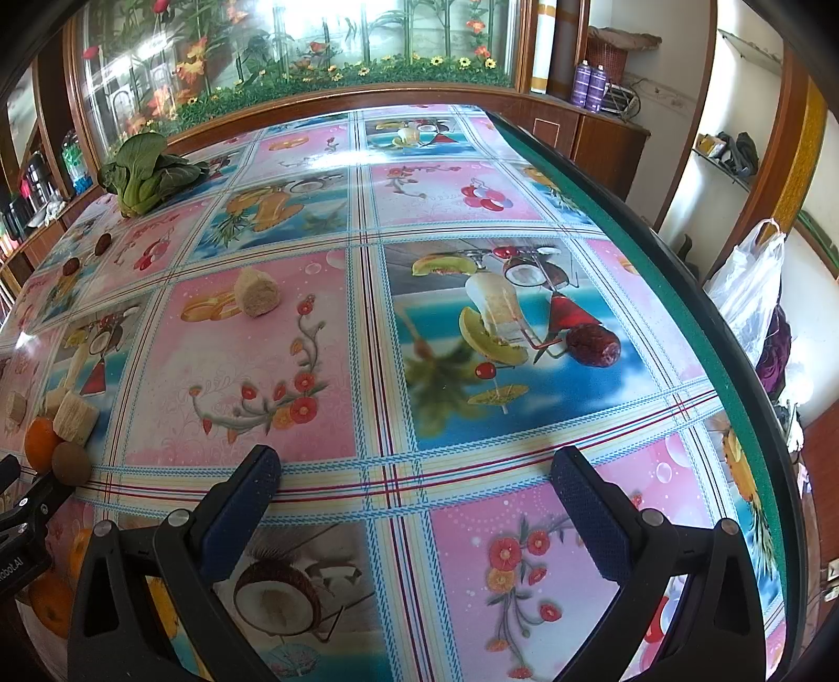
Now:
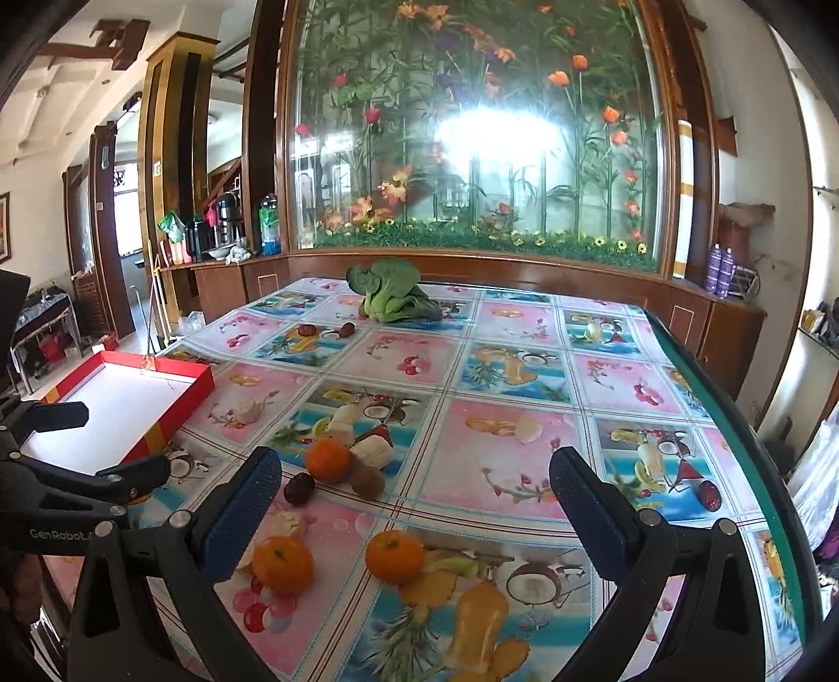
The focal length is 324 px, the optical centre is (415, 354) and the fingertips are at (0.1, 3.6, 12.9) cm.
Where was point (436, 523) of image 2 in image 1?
[142, 502]
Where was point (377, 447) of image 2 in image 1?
[68, 408]
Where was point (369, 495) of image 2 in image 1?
[82, 477]
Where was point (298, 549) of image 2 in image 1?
out of view
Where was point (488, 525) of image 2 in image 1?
[193, 494]
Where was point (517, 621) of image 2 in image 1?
[265, 660]
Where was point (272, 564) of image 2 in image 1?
out of view
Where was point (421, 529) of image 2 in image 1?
[129, 515]
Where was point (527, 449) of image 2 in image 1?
[258, 330]
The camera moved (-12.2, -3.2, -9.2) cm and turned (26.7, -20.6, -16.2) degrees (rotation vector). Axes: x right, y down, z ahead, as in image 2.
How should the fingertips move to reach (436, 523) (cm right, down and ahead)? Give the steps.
Same point in image 1: (142, 502)
Lens distortion: too large to triangulate
Depth by eye ≈ 19.3 cm
Right of the camera ≈ 1.4 cm
Down from the camera ≈ 11.2 cm
From the fingertips = (right, down, depth) − fingertips = (1.4, 11.2, 19.3) − (0.1, 3.6, 12.9) = (1.3, 7.6, 6.4) cm
If I closed now, would that point be between the fingertips? no
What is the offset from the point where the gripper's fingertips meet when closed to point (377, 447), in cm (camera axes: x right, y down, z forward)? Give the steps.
Same point in image 1: (68, 408)
Lens distortion: too large to triangulate
Depth by eye ≈ 22.9 cm
Right of the camera ≈ -2.8 cm
Down from the camera ≈ 6.8 cm
From the fingertips = (right, down, depth) − fingertips = (-2.8, 6.8, 22.9) − (0.1, 3.6, 12.9) = (-2.9, 3.2, 10.0) cm
If I closed now, would that point be between the fingertips? no
